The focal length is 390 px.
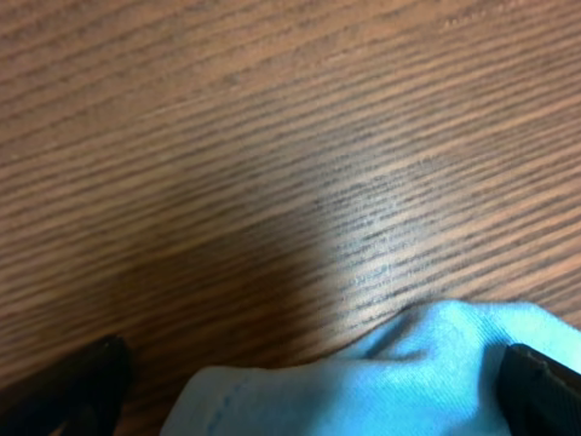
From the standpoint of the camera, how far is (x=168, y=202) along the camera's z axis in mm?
107

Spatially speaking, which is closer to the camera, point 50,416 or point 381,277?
point 50,416

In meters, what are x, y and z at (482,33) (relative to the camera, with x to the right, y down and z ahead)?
(0.057, -0.055, 0.112)

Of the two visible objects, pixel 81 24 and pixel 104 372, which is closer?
pixel 104 372

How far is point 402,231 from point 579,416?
0.06m

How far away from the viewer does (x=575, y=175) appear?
10.7 centimetres

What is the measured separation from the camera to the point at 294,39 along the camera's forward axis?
113mm

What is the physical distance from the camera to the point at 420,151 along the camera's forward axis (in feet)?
0.35

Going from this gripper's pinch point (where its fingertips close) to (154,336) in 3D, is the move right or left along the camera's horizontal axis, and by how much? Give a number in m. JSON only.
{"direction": "left", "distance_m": 0.041}

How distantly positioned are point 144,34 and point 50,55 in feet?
0.09

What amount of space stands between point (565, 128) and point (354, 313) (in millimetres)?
82

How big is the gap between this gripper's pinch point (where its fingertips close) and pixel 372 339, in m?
0.02

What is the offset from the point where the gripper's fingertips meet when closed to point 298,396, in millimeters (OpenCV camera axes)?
(-4, 9, 0)

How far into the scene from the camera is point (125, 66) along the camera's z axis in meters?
0.11

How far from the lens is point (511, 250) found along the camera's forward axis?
10.4cm

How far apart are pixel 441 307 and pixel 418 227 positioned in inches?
0.86

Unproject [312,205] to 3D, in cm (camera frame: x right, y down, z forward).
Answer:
(0.6, -0.3, 10.7)

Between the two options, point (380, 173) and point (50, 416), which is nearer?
point (50, 416)

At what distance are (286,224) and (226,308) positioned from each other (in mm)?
27

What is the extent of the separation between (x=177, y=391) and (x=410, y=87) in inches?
4.07

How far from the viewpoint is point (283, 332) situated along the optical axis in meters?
0.10

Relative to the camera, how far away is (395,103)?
0.11m

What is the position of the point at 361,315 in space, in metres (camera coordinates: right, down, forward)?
(0.019, 0.026, 0.103)

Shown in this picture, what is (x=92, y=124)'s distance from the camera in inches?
4.35

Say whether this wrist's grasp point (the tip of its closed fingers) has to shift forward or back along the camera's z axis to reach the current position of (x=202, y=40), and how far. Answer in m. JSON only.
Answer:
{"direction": "forward", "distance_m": 0.018}
